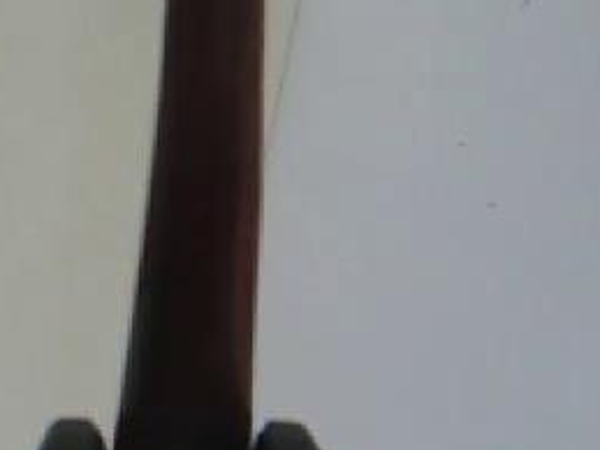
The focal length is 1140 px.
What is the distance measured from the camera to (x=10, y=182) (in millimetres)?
418

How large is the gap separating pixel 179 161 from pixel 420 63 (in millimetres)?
435

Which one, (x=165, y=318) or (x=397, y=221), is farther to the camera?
(x=397, y=221)

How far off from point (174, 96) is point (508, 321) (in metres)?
0.473

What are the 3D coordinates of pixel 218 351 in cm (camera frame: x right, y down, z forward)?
(-0.8, 1.2, 10.6)

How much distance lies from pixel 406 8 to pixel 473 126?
0.202 feet

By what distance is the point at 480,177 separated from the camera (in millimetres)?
539

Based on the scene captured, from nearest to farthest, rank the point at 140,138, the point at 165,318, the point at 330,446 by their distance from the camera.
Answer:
the point at 165,318
the point at 140,138
the point at 330,446

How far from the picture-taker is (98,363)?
56.3 centimetres

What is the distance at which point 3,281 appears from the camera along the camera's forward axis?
17.64 inches

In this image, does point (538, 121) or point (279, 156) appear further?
point (279, 156)

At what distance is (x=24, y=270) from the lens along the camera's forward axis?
457 millimetres

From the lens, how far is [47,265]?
0.471 metres

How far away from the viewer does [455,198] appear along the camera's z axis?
55.2cm

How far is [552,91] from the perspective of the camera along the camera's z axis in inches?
19.69

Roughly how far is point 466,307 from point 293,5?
17.1cm

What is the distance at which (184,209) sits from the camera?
0.350ft

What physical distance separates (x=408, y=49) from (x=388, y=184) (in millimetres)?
73

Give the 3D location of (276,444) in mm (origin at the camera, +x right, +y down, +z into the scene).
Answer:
(-2, 21, 112)

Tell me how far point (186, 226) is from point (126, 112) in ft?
1.207

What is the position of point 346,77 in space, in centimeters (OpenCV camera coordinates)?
(2.2, -7.2, 55.9)

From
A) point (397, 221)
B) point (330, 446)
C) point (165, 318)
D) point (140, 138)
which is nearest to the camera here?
point (165, 318)

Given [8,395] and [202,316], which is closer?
[202,316]
